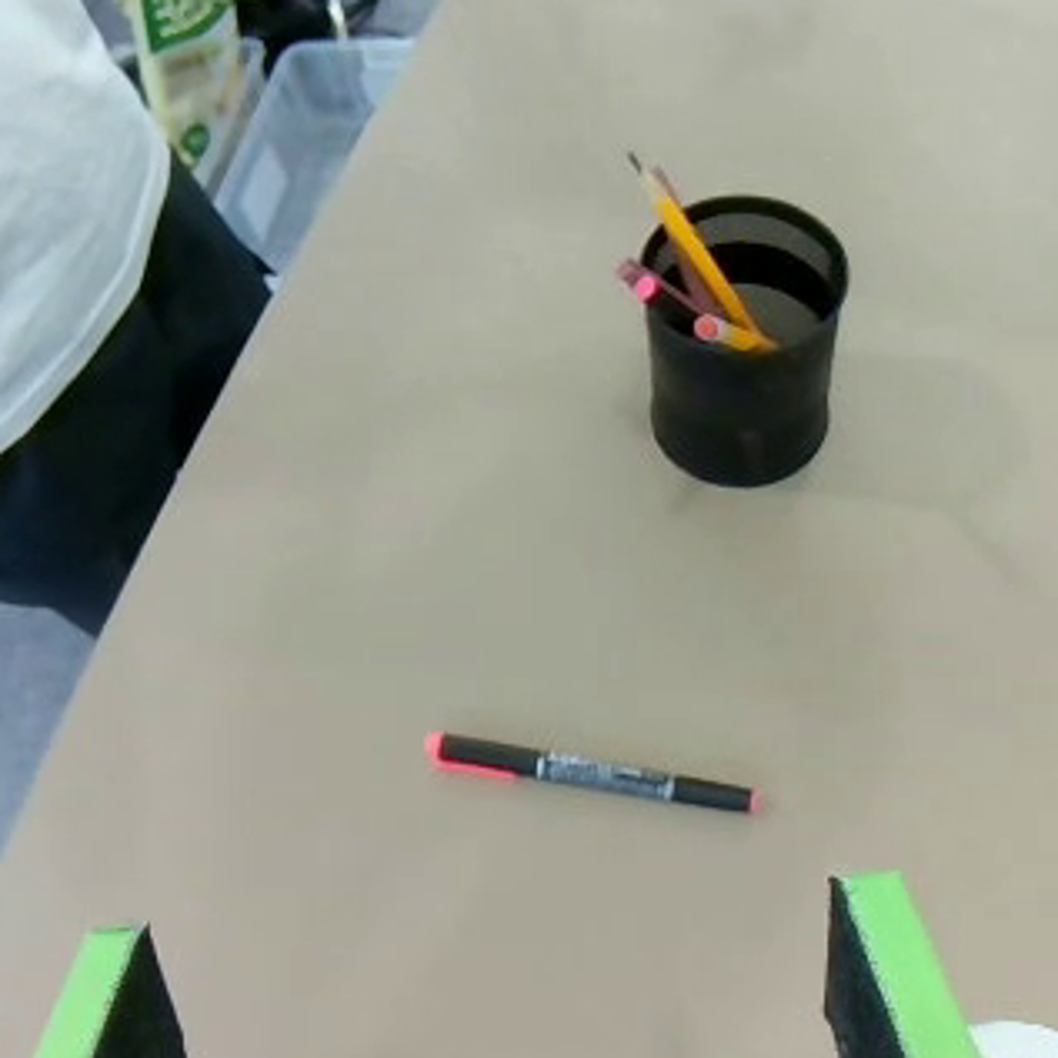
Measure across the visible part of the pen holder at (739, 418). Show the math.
Real span ≈ 12.4 cm
Edges: (722, 481), (759, 197)
Span in pixels = √((759 - 722)² + (481 - 197)²) = 286 px
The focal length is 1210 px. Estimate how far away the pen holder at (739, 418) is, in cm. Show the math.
Distance = focal length · real span / span in pixels = 1210 · 12.4 / 286 = 52.5 cm
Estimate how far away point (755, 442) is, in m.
0.502
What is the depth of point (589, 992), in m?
0.448
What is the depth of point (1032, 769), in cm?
45.3
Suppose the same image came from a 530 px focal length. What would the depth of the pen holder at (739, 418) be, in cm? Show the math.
Distance = focal length · real span / span in pixels = 530 · 12.4 / 286 = 23.0 cm
